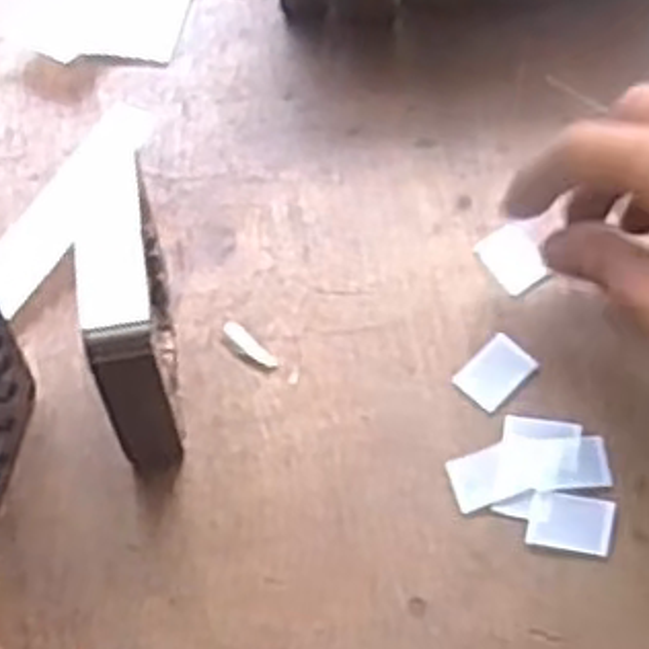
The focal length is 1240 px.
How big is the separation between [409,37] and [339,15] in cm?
3.1

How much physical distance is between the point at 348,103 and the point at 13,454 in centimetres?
18.6

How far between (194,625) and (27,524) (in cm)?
6.4

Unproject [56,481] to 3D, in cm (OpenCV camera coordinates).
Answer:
(-8.5, 5.0, 40.7)

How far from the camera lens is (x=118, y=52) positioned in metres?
0.50

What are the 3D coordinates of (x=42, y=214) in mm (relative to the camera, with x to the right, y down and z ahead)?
(-100, -39, 451)

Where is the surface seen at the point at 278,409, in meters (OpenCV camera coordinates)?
(-0.015, 0.028, 0.416)

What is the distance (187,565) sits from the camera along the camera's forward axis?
0.39m

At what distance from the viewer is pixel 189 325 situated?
0.43 metres

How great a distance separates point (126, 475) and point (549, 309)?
0.15 metres

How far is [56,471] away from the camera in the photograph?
1.342 ft

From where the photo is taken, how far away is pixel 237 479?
403 mm

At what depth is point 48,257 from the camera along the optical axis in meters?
0.44

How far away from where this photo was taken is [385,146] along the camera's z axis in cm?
47.4

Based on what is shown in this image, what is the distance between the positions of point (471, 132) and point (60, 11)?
0.582 ft

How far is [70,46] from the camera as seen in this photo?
501 mm

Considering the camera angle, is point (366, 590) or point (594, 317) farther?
point (594, 317)

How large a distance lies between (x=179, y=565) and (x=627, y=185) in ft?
0.59

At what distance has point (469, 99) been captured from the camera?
48.9 cm
